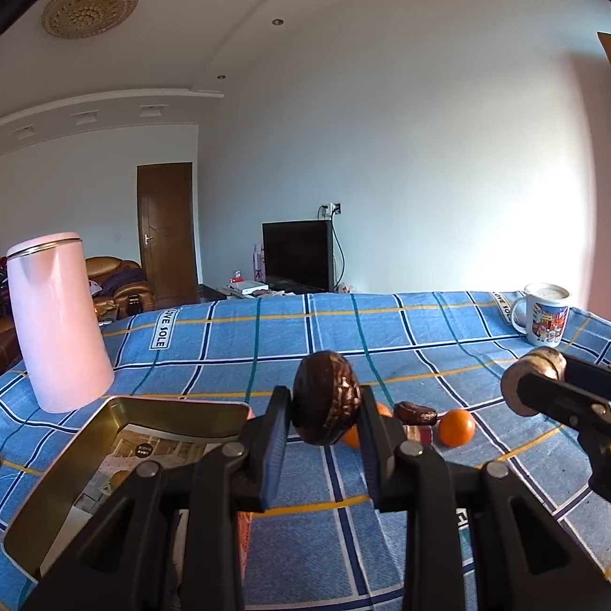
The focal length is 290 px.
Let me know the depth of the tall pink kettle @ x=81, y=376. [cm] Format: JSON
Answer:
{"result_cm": 25.9}
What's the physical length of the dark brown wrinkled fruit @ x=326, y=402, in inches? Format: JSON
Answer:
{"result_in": 1.5}
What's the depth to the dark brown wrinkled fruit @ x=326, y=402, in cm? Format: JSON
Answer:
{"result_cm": 9.9}
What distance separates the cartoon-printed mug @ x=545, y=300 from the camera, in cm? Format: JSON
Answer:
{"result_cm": 36.5}
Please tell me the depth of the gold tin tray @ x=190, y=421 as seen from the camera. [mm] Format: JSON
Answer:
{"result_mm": 226}
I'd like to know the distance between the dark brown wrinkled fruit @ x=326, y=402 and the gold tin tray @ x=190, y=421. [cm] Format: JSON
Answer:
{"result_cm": 18.4}
